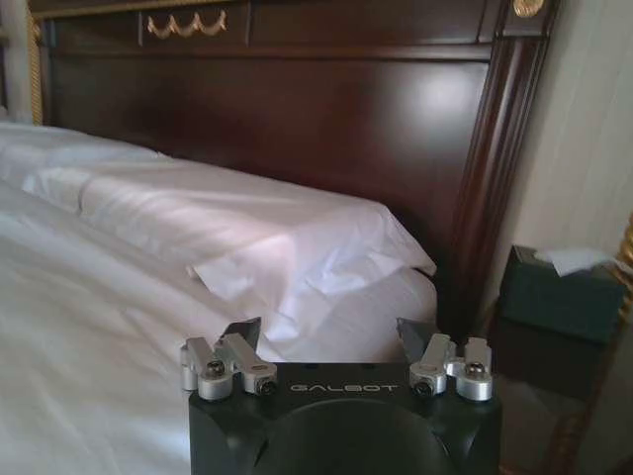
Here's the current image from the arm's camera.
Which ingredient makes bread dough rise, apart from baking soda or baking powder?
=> Yeast.
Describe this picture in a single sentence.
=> A black and silver robot gripper is in front of a bed with white bedding and a dark wooden headboard, with a dark tissue box off to the right.
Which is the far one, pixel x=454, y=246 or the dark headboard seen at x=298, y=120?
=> dark headboard seen at x=298, y=120
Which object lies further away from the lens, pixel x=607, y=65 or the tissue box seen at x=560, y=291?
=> pixel x=607, y=65
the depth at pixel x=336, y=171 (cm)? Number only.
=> 97
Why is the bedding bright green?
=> It isn't green; it's white.
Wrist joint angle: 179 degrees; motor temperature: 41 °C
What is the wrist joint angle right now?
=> The wrist joint angle is 179 degrees.
